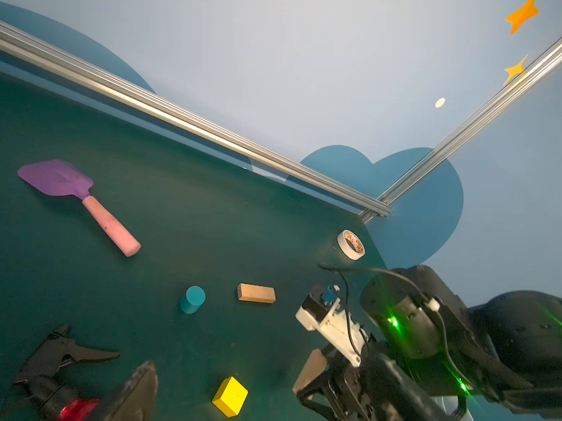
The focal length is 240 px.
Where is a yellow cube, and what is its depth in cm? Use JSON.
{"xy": [230, 396], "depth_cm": 30.2}
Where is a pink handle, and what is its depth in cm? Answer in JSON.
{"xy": [130, 246], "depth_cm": 34.6}
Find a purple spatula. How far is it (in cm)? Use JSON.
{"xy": [54, 177], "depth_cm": 34.1}
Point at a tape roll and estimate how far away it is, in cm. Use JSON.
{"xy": [350, 243], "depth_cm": 76.5}
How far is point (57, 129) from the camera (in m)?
0.41
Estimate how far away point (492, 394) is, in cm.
18.0
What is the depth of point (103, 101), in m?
0.50
